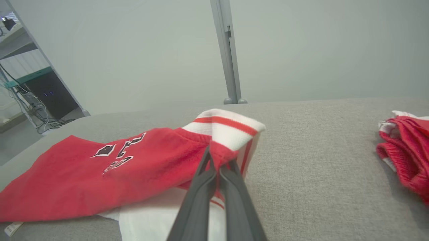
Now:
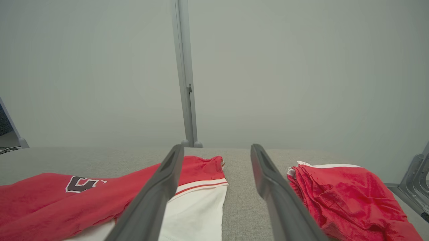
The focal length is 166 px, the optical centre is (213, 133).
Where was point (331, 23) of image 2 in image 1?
out of view
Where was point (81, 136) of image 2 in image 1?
[129, 102]
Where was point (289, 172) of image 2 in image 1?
[383, 128]
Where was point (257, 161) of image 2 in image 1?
on the gripper
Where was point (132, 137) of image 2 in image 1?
[174, 99]
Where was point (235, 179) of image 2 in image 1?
[296, 139]
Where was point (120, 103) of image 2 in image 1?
[157, 63]
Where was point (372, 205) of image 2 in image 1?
out of view
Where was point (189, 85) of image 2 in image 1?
[227, 29]
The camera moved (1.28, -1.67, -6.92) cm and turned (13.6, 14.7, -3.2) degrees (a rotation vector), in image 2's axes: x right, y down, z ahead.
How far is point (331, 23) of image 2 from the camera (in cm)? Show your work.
In image 1: out of view, so can't triangulate
Depth by eye: about 53.6 cm
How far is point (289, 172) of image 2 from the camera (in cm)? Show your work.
In image 1: (383, 128)
Lens distortion: too large to triangulate
Depth by eye: about 30.9 cm
